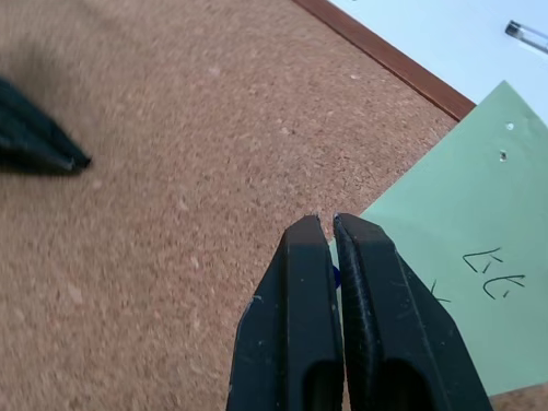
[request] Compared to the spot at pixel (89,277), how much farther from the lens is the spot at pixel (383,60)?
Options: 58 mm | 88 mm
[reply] 88 mm
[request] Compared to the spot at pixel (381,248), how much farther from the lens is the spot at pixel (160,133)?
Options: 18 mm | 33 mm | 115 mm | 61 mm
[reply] 115 mm
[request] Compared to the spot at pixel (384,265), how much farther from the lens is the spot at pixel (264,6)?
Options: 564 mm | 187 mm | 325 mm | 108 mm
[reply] 187 mm
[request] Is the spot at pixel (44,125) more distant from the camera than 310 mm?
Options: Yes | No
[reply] No
